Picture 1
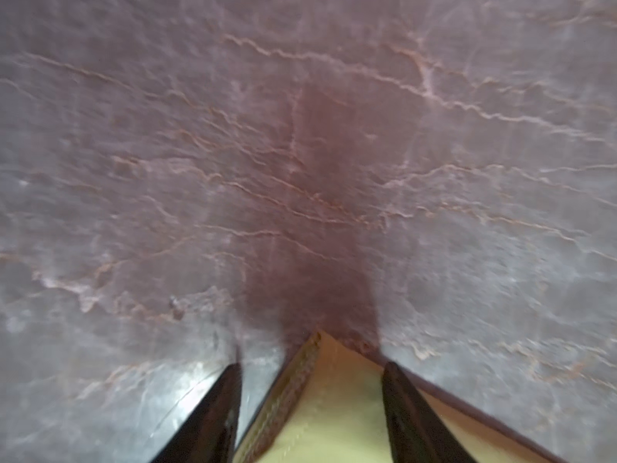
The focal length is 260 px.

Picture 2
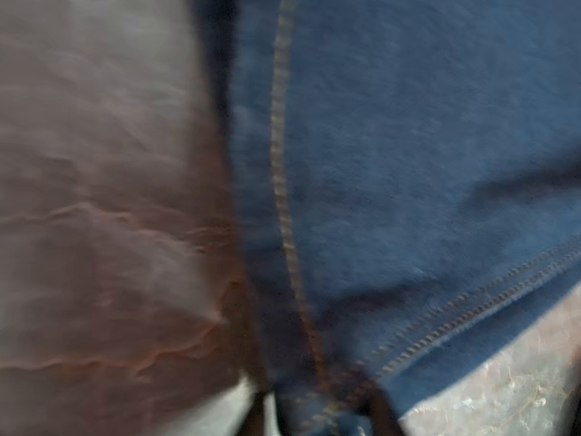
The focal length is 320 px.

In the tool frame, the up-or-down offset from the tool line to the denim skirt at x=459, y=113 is 0.071 meters up.
